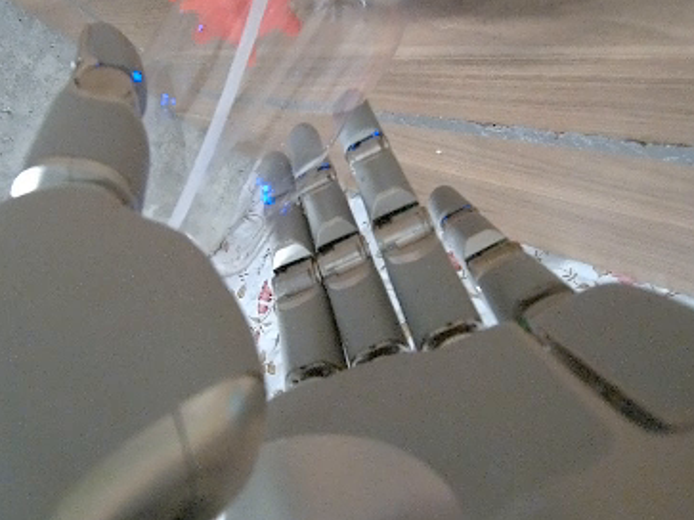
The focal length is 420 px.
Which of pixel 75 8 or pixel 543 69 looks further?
pixel 75 8

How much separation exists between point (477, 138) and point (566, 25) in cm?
13.5

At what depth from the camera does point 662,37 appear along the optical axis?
17.1 cm

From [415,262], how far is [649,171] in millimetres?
203

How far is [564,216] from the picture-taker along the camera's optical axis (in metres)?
0.38

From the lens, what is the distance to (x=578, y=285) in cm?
49.5

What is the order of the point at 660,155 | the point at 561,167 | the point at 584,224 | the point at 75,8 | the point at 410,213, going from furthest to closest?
the point at 75,8 → the point at 584,224 → the point at 561,167 → the point at 660,155 → the point at 410,213

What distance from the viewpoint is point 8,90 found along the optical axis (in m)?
0.57

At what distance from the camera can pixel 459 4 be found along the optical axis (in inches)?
7.77

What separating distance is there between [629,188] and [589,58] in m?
0.12

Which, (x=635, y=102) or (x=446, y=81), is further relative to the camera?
(x=446, y=81)

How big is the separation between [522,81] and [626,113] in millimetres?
48

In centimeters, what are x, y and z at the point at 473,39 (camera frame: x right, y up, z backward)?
(5.9, 9.8, -21.6)

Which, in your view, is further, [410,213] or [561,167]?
[561,167]

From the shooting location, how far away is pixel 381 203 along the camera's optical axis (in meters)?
0.14

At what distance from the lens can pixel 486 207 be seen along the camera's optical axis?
46.0 cm

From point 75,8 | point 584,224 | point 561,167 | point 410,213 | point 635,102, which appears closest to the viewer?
point 410,213

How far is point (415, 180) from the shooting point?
48.4cm

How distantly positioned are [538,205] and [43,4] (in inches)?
23.93

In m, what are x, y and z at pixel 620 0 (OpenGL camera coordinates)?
(0.095, 0.084, -0.164)

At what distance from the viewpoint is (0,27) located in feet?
1.78

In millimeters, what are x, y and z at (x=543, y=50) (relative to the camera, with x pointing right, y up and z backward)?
(86, 86, -203)
